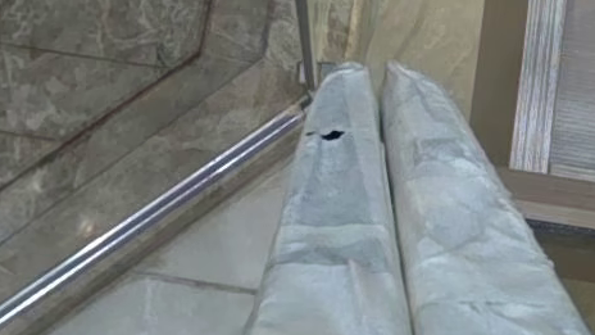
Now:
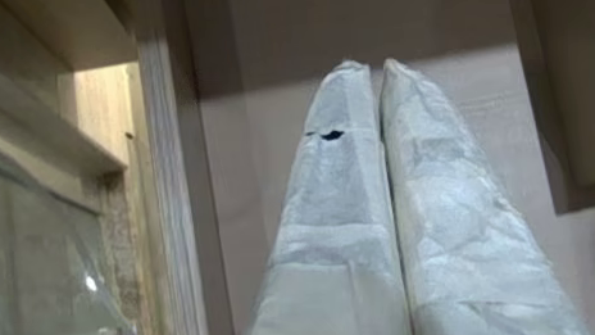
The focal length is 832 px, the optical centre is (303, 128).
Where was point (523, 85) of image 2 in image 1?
out of view
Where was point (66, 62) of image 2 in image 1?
out of view
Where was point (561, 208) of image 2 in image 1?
out of view
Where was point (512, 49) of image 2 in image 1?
out of view
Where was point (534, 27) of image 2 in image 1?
out of view
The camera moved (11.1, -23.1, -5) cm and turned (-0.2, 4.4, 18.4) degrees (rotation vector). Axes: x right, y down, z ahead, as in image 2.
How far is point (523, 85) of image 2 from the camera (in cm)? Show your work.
Match in image 1: out of view, so can't triangulate
Depth by eye ≈ 58.5 cm
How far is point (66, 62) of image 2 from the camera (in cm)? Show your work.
Match in image 1: out of view, so can't triangulate
Depth by eye ≈ 62.1 cm
